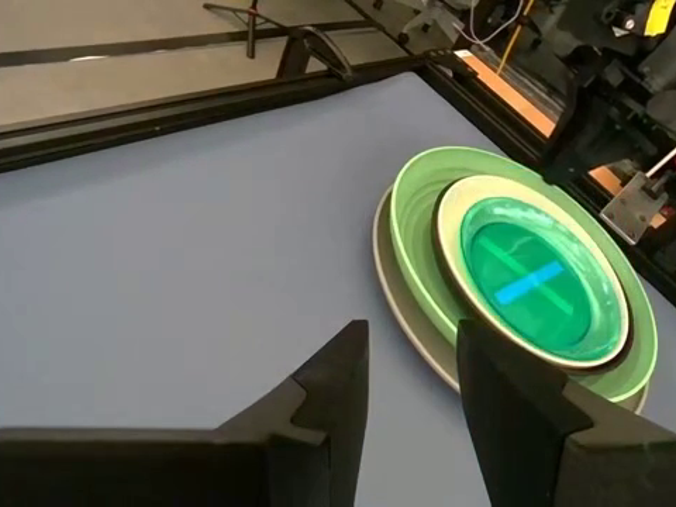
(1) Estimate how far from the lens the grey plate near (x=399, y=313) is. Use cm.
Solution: 31.3cm.
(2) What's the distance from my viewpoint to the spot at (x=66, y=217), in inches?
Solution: 11.5in.
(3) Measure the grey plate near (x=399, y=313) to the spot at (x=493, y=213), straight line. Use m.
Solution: 0.149m.
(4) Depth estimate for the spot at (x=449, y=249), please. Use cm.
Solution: 34.3cm.
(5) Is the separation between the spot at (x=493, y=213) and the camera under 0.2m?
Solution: No.
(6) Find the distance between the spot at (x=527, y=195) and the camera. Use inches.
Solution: 16.7in.
